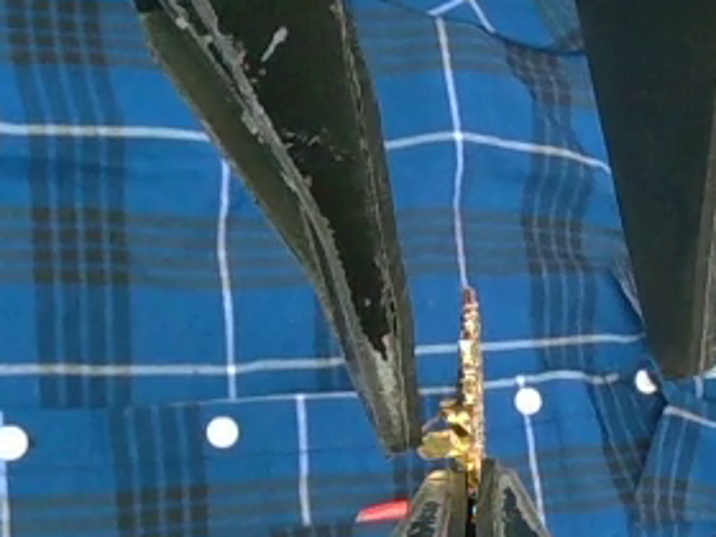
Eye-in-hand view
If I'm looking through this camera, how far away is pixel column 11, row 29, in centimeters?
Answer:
46.1 cm
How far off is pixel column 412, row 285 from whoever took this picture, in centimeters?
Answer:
48.4 cm
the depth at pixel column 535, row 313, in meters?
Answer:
0.518 m
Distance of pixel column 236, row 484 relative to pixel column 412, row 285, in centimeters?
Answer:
12.4 cm
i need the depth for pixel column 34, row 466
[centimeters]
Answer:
41.6 cm
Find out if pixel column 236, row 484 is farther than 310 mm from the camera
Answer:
yes
